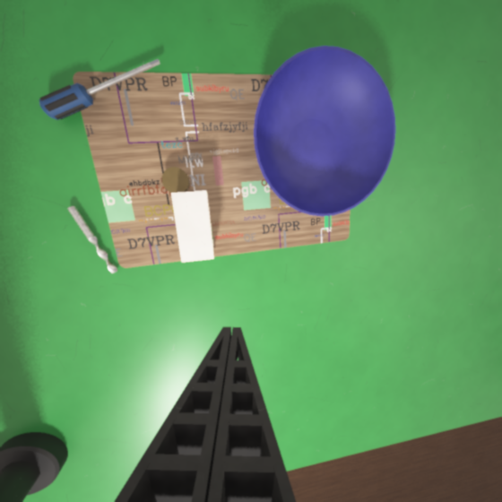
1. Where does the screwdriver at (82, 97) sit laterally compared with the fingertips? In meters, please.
Close to 0.166 m left.
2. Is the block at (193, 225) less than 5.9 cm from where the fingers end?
No
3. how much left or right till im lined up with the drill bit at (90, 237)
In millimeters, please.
187 mm left.
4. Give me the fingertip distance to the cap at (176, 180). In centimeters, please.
It's 20.1 cm.
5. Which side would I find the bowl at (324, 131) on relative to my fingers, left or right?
Should be right.
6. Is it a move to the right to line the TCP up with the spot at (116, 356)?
No
